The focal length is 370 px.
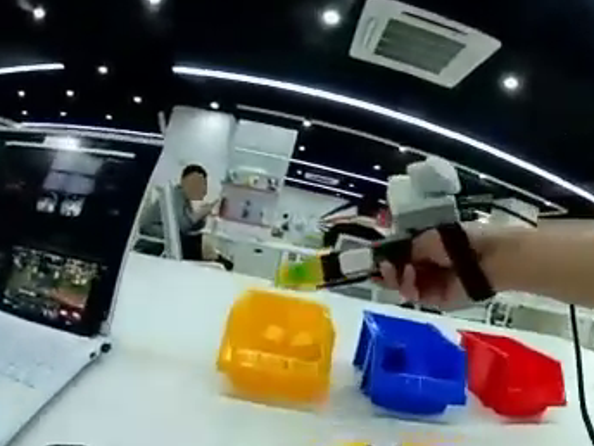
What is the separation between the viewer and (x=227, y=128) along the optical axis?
5.252m

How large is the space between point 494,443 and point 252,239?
3111 millimetres

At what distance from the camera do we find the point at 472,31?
6.419 ft

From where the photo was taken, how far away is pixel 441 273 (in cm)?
31.1

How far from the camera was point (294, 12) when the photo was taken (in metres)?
2.736

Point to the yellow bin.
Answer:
(278, 348)

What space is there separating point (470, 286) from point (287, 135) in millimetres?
4204

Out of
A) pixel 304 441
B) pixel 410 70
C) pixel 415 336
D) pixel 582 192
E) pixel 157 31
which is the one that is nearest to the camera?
pixel 304 441

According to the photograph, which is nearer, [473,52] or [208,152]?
[473,52]

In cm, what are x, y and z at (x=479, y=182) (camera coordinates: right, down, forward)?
(275.7, -70.0, 510.1)

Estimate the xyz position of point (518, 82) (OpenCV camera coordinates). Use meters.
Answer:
(1.895, -1.368, 2.678)

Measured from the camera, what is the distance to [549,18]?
5.817 feet

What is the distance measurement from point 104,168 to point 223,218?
3712 mm

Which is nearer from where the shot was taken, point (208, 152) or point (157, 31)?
point (157, 31)

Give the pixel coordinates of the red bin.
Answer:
(513,374)

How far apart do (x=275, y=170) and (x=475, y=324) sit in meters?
3.404

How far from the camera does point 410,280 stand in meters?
0.321

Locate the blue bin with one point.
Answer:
(408, 363)

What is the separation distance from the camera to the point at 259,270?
10.903 ft

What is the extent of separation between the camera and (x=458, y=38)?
2.083 m
